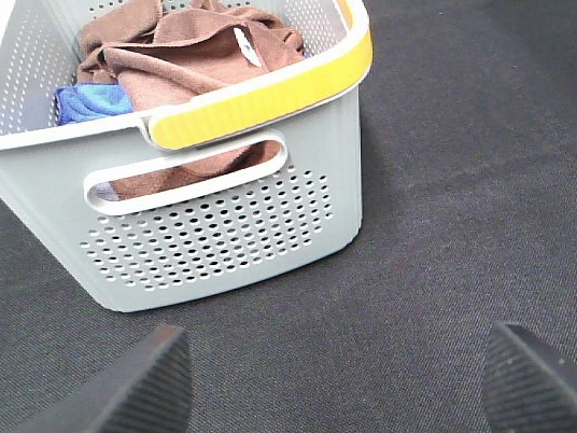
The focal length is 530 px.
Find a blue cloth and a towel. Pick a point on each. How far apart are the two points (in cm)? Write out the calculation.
Blue cloth: pixel (88, 102), depth ≈ 48.2 cm
Towel: pixel (193, 59), depth ≈ 51.5 cm
Gap in the image plane ≈ 9.8 cm
Depth gap = 51.5 - 48.2 = 3.3 cm
Total distance = √(gap in the image plane² + depth gap²) = √(9.8² + 3.3²) = 10.3 cm
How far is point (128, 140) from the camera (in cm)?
29.4
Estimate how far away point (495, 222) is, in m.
0.450
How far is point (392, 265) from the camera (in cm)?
43.2
